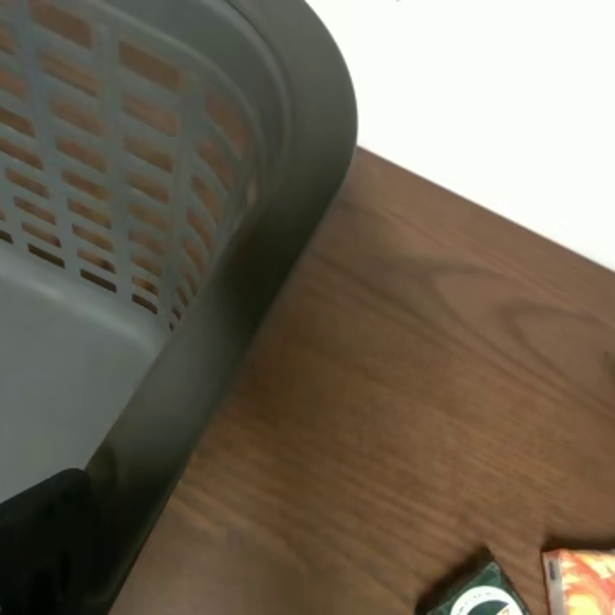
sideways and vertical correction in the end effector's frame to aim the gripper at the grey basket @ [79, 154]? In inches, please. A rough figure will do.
Left 5 inches; up 1 inch.
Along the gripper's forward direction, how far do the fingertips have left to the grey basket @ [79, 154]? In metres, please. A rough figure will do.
0.19 metres.
